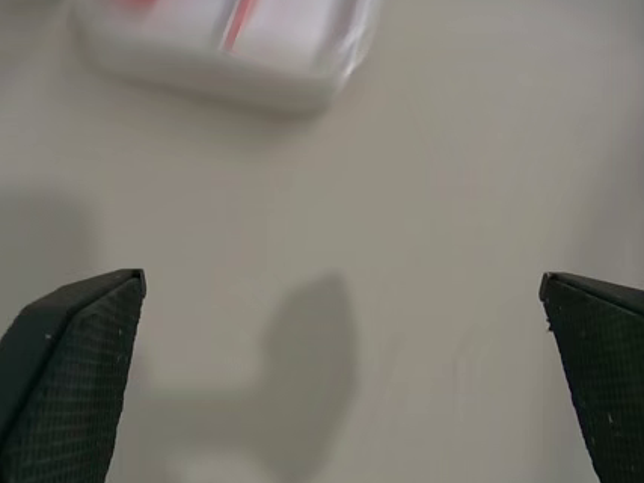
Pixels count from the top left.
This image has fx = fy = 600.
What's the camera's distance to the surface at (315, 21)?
About 18.5 centimeters.
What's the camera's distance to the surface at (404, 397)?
About 15.7 centimeters.
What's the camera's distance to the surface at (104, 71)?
About 18.0 centimeters.
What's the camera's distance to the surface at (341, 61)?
About 18.2 centimeters.
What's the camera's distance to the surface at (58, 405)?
About 6.6 centimeters.
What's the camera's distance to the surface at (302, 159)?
About 18.0 centimeters.
